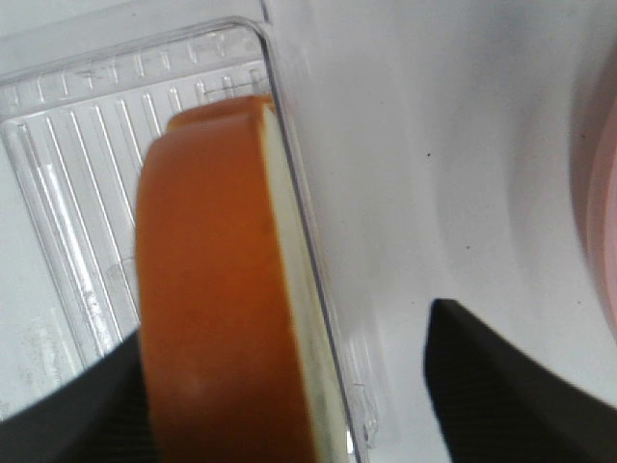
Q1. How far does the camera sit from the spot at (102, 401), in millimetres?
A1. 82 mm

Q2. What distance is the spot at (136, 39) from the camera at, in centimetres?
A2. 18.4 cm

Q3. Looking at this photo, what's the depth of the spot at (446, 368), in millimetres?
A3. 116 mm

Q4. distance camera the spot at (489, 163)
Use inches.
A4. 7.1 in

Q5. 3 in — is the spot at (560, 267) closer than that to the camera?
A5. nope

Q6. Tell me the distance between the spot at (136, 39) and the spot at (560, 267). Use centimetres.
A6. 18.6 cm

